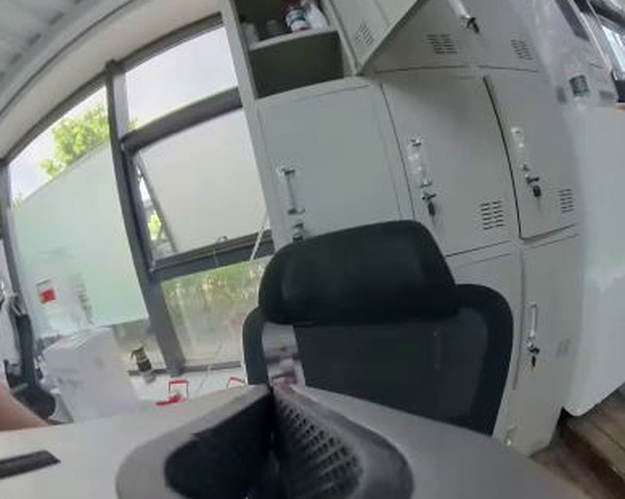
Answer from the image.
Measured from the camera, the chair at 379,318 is 43.7 cm away.
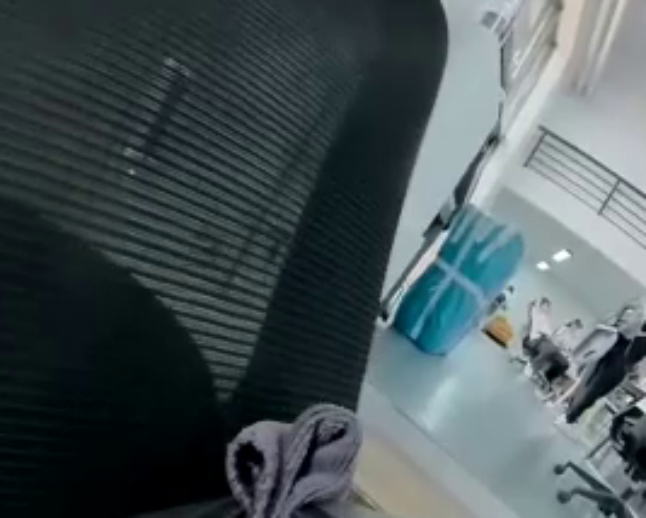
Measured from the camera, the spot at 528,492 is 136.6 cm away.
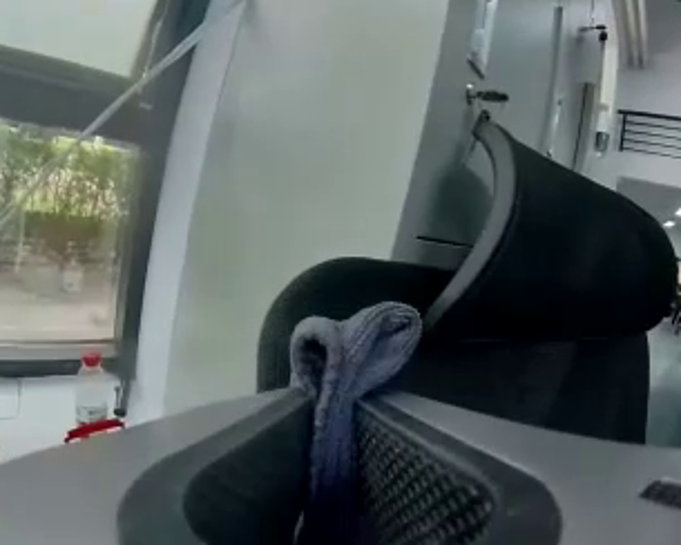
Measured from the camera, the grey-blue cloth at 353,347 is 10.1 cm away.
